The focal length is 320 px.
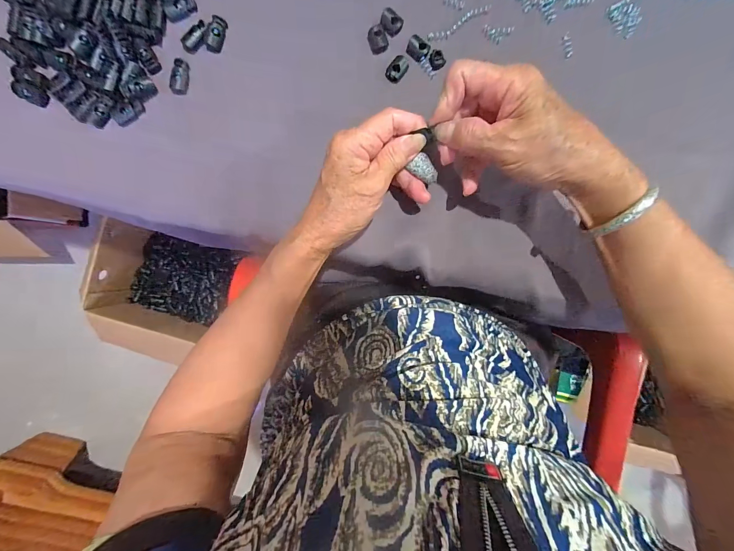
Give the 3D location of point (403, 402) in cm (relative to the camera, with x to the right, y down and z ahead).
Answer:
(2.7, 9.6, 24.3)

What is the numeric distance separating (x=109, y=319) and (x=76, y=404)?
0.845m

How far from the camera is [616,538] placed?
0.562ft

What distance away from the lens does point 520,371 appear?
1.011 feet

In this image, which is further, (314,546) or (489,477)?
(489,477)

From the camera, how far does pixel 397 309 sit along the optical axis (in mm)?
338

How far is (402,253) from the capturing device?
12.08 inches

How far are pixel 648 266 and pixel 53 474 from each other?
1.109 m

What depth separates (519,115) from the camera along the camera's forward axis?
215 mm

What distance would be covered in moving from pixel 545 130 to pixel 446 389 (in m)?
0.199

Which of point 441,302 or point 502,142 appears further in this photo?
point 441,302

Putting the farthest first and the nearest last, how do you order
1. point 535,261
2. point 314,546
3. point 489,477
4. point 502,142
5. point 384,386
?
1. point 535,261
2. point 384,386
3. point 502,142
4. point 489,477
5. point 314,546

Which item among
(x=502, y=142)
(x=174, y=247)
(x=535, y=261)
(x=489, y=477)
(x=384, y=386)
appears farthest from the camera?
(x=174, y=247)

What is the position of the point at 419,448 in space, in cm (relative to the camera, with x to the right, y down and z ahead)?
(3.3, 10.7, 19.9)

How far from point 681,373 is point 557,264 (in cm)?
12.5

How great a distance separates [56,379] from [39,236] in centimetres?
83.1

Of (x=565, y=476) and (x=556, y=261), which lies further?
(x=556, y=261)

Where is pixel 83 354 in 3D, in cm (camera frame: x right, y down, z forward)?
(-116.7, 32.4, 132.1)

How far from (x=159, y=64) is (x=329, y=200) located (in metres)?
0.222

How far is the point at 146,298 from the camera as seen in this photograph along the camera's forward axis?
30.41 inches

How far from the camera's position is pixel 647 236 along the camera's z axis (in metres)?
0.224

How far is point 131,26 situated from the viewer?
0.285 m

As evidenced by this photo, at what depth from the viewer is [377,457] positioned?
0.629 feet
